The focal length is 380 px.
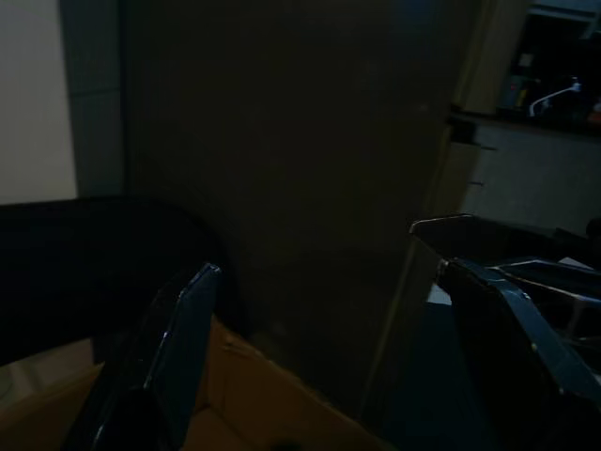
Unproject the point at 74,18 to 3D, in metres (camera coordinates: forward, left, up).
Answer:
(0.442, 0.264, 0.235)

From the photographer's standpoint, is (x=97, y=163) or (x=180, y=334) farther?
(x=97, y=163)

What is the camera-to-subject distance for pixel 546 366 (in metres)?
0.066

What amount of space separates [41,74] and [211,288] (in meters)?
0.471

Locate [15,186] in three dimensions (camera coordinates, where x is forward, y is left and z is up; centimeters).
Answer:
(48.9, 36.8, 4.6)

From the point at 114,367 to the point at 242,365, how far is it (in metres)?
0.482

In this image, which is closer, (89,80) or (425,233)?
(425,233)

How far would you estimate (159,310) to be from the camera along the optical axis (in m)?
0.080

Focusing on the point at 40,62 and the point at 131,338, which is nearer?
the point at 131,338

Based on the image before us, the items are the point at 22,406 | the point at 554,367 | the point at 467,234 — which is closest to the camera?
the point at 554,367

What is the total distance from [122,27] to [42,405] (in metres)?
0.479

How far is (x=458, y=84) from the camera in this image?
21.14 inches

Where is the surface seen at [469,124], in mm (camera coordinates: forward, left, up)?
(559, -243, 143)

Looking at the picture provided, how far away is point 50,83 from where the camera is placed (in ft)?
1.447

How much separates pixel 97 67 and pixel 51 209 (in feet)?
0.625

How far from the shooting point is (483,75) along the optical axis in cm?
53.2

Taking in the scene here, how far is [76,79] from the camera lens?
1.494 ft

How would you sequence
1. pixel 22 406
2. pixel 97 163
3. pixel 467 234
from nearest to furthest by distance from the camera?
pixel 467 234, pixel 22 406, pixel 97 163

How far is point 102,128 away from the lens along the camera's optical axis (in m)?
0.527

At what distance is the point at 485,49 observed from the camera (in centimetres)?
51.9

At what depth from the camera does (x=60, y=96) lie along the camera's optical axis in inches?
17.57

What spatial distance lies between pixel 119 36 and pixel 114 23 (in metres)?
0.019

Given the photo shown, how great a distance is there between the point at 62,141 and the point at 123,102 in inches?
5.18
